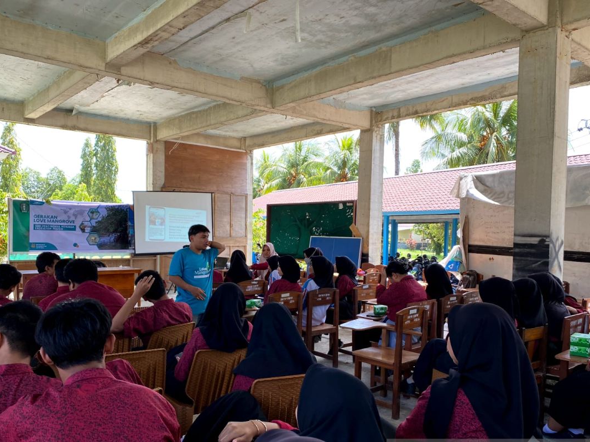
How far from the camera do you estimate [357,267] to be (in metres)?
9.80

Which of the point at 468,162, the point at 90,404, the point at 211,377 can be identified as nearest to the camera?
the point at 90,404

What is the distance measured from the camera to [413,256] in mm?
24400

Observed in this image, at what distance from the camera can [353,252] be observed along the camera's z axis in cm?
984

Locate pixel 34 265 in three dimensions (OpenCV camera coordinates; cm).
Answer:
(-525, 89, 926)

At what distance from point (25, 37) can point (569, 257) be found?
8.45 metres

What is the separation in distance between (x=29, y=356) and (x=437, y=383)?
1.65m

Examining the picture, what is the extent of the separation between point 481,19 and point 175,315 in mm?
4955

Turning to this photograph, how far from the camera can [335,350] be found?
5.10 metres

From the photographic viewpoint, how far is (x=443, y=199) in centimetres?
1435

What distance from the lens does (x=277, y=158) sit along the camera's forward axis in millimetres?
34605

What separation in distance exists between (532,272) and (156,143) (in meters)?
9.17

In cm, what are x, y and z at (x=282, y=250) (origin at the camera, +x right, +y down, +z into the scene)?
(-34, 78, 1246)

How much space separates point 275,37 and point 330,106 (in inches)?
118

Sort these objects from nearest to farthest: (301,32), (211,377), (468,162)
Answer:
(211,377)
(301,32)
(468,162)

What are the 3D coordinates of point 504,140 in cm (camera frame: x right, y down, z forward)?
(1022, -395, 2295)

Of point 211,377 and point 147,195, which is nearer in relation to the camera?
point 211,377

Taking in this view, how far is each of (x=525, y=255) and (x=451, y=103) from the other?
14.2 ft

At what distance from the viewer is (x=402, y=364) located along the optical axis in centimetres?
380

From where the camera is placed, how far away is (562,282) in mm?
5025

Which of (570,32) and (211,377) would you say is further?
(570,32)

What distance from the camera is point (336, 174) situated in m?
28.6
